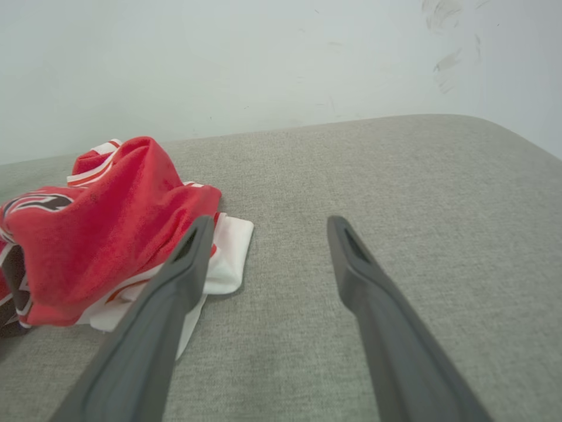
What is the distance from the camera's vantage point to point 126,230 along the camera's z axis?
4.99 inches

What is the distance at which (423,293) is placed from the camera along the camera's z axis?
0.17 m

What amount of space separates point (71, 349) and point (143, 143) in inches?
4.81

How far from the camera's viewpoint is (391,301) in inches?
2.83

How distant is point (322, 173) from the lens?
0.27 m

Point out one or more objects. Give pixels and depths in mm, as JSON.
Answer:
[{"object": "grey fabric worktop", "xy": [449, 194], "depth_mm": 237}]

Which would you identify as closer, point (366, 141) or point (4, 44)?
point (366, 141)

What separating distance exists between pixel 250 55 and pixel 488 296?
47.1 cm

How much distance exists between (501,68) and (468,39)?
0.10 metres

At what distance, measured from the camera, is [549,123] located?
59.3 cm

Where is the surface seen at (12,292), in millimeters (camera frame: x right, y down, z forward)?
(-147, 45, 144)

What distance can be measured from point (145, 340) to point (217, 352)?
9.5 centimetres

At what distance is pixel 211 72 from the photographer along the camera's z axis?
1.586 ft

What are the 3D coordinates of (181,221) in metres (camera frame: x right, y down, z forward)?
(-0.053, 0.005, 0.149)

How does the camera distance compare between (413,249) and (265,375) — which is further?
(413,249)

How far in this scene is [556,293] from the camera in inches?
6.47

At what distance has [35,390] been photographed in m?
0.13

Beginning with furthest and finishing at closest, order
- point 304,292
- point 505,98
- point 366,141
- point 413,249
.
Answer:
point 505,98 > point 366,141 > point 413,249 > point 304,292
